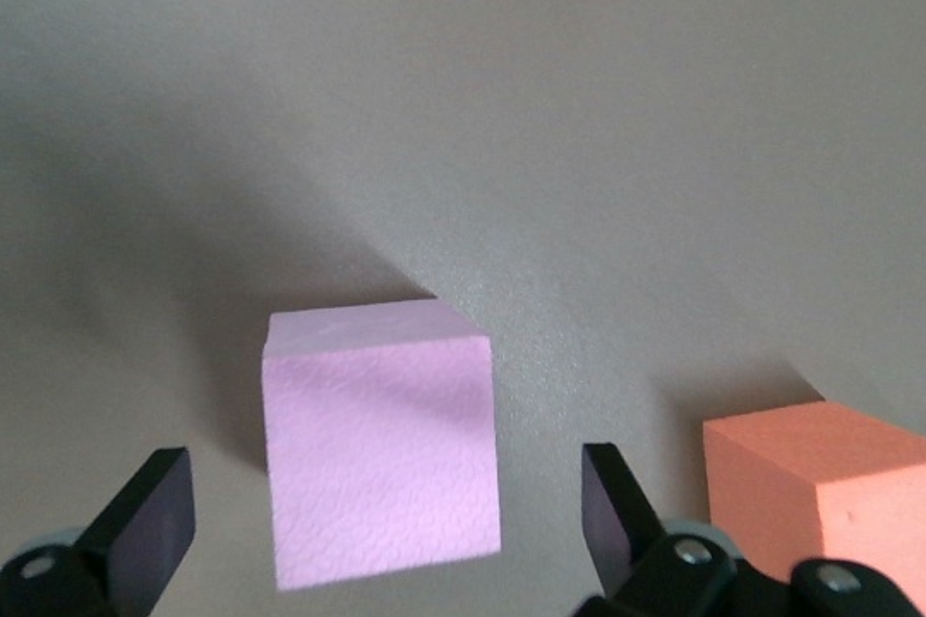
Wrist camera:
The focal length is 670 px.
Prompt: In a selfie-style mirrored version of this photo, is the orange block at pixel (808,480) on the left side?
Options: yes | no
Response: yes

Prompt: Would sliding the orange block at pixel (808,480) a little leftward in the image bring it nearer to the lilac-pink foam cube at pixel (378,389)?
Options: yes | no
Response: yes

